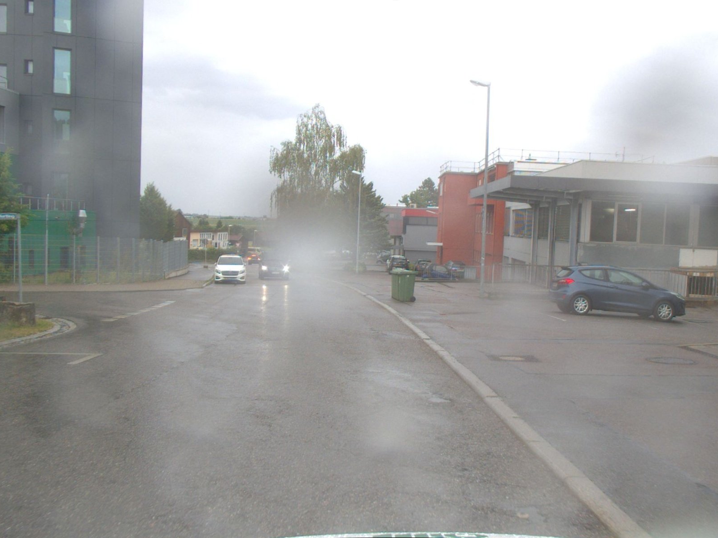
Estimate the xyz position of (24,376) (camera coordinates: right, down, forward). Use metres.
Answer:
(-4.35, 1.34, 9.64)

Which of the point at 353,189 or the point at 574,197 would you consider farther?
the point at 353,189

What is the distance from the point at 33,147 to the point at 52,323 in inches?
1558

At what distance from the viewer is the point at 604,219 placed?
35.2m

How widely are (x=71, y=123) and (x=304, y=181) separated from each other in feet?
64.3

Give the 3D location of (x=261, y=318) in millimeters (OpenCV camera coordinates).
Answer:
(-2475, 1216, 18626)

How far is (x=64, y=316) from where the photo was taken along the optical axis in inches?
775

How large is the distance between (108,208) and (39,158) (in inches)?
230

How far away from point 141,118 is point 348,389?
160 feet

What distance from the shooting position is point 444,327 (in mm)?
16133

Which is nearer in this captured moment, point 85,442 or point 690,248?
point 85,442

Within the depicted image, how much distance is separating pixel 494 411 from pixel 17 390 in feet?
17.9

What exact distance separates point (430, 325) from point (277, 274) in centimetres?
3289

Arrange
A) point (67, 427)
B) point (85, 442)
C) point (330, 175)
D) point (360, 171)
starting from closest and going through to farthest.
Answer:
point (85, 442) < point (67, 427) < point (360, 171) < point (330, 175)

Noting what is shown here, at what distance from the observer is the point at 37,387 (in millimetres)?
8939

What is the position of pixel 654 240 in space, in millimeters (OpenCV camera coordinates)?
(14631, -1316, 35247)

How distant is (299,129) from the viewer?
215 ft

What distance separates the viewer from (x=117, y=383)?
9019 millimetres

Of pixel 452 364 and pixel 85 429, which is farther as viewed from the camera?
pixel 452 364

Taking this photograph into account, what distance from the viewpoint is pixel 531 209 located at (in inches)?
1874

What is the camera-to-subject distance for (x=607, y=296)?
20984mm

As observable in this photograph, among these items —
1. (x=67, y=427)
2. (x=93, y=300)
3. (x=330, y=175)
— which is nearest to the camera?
(x=67, y=427)

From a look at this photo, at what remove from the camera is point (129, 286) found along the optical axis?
3476cm
